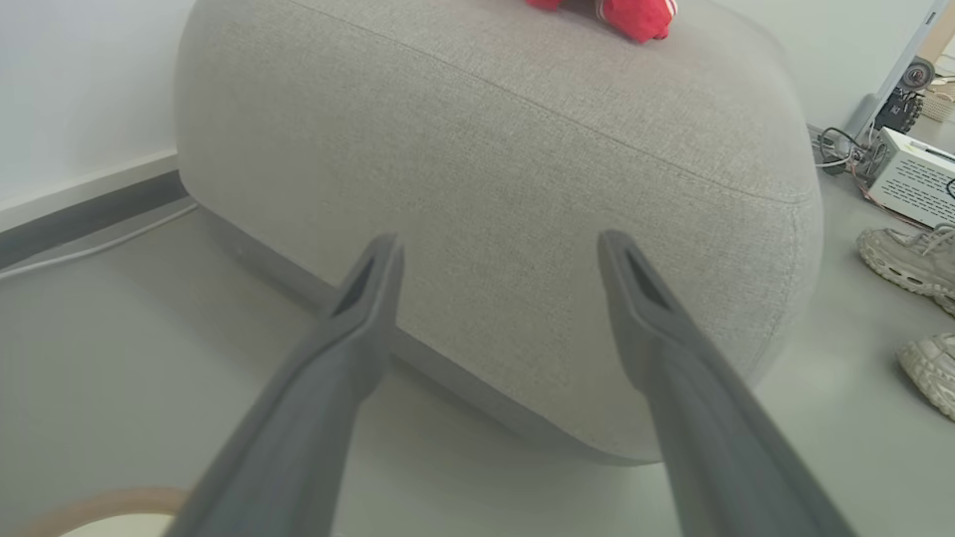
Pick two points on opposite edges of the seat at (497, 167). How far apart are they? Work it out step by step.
Real size ≈ 33.3 cm
Opposite edges: (457, 394), (526, 5)
Size in pixels = √((526 - 457)² + (394 - 5)²) = 395 px
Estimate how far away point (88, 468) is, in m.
0.354
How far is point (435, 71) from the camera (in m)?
0.334
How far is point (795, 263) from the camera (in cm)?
29.9
